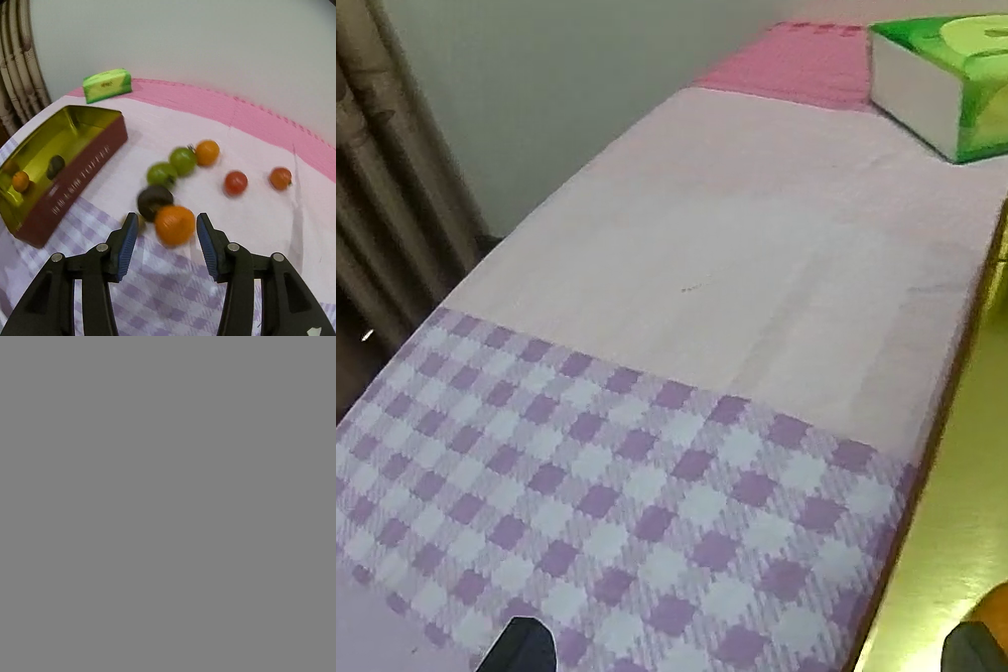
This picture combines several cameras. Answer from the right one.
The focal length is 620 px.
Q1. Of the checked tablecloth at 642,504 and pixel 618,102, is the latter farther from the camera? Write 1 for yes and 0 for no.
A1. 1

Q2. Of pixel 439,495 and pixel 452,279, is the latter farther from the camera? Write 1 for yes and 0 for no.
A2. 1

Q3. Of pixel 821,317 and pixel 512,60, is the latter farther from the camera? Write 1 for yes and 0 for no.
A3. 1

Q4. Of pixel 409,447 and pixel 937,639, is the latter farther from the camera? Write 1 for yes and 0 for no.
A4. 0

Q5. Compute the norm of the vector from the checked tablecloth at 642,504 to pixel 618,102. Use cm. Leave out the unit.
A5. 62.7

